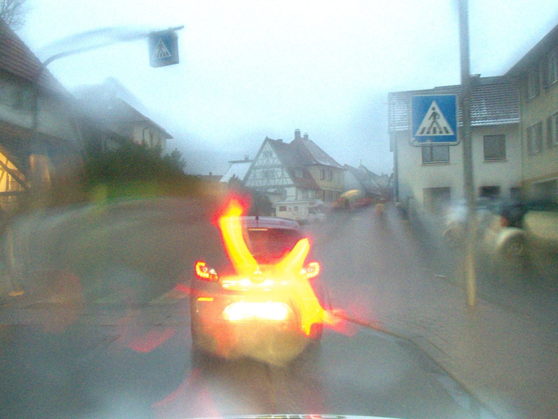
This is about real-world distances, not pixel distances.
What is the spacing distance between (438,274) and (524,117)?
56.1ft

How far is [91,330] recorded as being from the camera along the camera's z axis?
754 cm

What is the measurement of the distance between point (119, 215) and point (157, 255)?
178 inches

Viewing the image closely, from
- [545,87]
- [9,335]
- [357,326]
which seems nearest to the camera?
[357,326]

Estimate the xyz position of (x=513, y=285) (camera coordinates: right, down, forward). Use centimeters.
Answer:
(441, 137, 1066)

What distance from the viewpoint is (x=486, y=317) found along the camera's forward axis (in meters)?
8.24

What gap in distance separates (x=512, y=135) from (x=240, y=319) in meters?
30.0

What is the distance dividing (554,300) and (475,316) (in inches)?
73.2

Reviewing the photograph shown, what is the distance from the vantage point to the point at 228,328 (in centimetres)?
611

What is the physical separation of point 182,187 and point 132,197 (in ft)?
10.2

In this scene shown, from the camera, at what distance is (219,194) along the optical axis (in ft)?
110

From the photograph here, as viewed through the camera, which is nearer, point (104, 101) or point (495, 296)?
point (495, 296)

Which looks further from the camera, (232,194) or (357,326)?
(232,194)

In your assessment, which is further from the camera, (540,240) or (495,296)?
(540,240)

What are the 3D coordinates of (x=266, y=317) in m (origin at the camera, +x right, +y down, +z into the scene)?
(-0.14, 1.12, 6.13)

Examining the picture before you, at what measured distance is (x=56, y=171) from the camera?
17.1 metres

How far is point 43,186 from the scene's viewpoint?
17.1m

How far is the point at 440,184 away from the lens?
33.4m

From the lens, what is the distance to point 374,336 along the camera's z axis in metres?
7.32

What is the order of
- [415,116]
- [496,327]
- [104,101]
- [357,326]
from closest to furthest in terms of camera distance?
[496,327] → [357,326] → [415,116] → [104,101]

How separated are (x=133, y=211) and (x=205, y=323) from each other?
19.8 meters

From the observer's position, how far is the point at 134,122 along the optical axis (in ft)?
170

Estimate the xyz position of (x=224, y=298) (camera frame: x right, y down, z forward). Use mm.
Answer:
(-596, 927, 6182)
